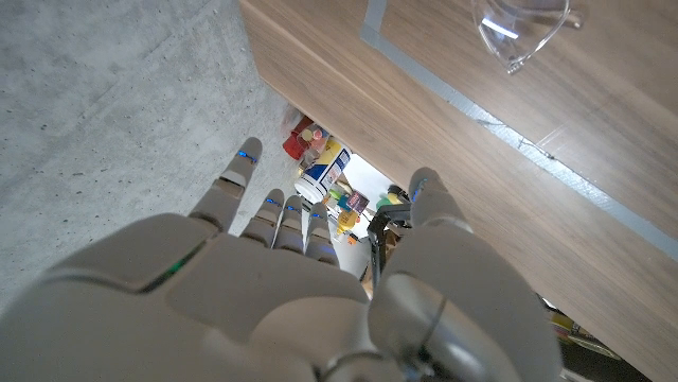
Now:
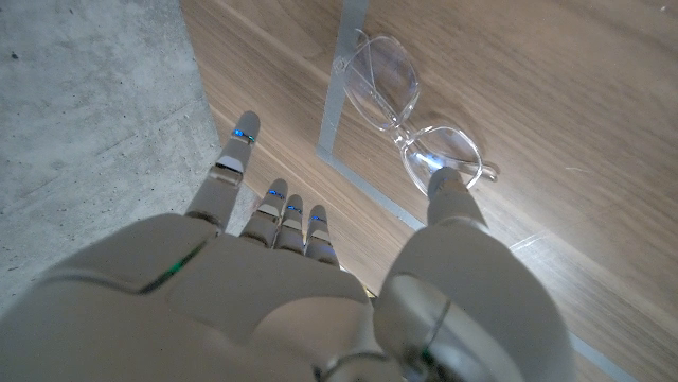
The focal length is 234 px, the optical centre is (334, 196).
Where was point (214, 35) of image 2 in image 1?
out of view
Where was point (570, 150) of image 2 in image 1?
out of view
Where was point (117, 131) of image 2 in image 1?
[155, 29]
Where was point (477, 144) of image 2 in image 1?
out of view
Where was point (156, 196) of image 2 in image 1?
[199, 107]
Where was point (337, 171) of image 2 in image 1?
[383, 55]
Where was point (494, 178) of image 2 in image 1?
[578, 27]
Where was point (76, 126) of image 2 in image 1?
[121, 24]
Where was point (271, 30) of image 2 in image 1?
out of view
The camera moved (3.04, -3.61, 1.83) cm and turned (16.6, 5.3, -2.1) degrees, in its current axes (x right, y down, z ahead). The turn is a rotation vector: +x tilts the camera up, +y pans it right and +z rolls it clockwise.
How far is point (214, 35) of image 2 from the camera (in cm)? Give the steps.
Same point in image 1: out of view, so can't triangulate
Estimated depth ≈ 27.2 cm
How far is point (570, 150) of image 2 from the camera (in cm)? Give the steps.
Same point in image 1: out of view, so can't triangulate
Estimated depth ≈ 14.1 cm
